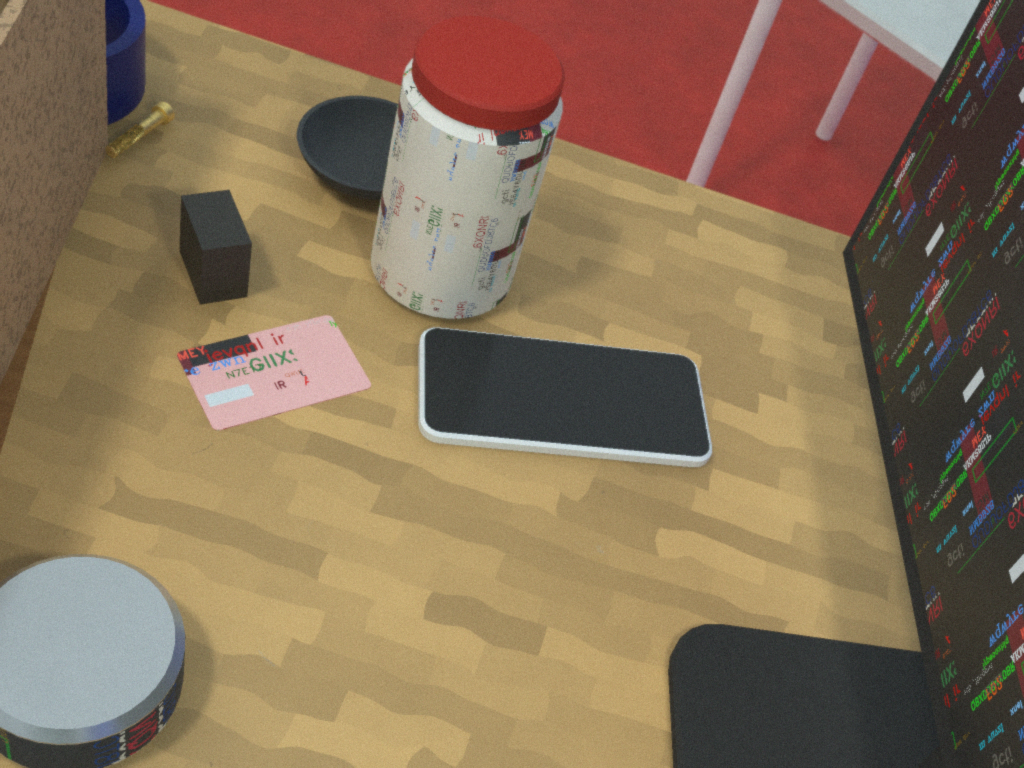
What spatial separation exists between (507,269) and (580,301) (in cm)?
6.4

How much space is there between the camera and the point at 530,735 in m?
0.579

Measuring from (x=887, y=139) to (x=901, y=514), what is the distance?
182.9 cm

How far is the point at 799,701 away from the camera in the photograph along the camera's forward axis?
607 mm

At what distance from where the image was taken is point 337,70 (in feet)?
2.803

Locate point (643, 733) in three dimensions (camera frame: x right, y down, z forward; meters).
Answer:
(0.058, 0.155, 0.591)

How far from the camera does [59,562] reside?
54.7 cm

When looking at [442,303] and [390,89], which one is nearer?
[442,303]

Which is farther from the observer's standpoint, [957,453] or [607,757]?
[607,757]

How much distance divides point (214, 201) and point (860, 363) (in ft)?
1.242

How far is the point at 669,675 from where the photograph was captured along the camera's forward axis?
1.998ft

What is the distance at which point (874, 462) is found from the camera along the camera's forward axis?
72.9 centimetres

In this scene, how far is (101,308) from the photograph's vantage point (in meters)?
0.685

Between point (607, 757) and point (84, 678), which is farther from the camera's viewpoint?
point (607, 757)

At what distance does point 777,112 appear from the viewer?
2.268 m

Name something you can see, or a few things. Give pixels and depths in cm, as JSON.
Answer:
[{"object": "can", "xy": [86, 661], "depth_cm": 52.1}, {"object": "phone", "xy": [561, 398], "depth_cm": 70.0}]

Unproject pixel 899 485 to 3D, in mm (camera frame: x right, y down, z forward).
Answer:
(172, 45, 590)

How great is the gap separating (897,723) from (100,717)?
0.351 meters
